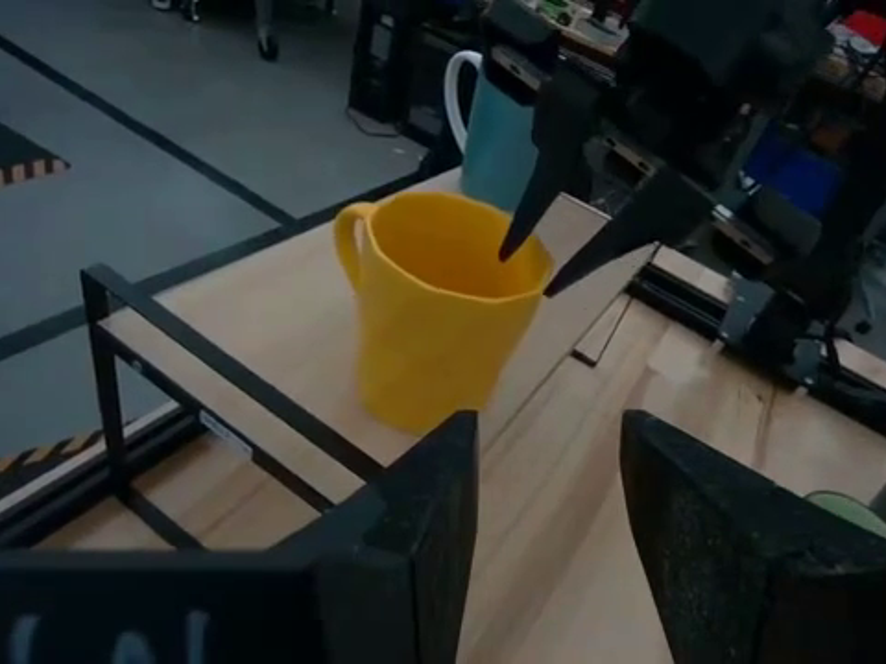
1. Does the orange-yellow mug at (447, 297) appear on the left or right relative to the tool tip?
Left
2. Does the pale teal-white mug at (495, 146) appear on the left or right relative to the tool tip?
Left
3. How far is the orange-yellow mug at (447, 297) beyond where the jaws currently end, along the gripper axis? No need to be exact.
About 14 centimetres
